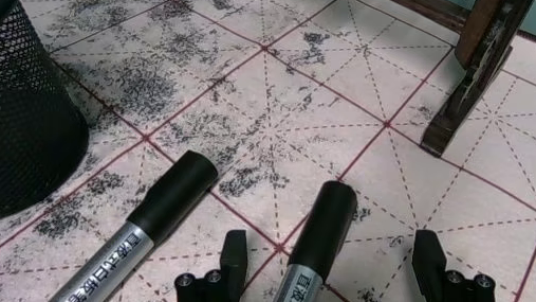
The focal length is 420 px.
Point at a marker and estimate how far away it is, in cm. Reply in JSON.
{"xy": [177, 193], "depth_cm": 19.9}
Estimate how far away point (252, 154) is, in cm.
23.5
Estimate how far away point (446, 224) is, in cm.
21.4
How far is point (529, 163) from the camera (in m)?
0.242
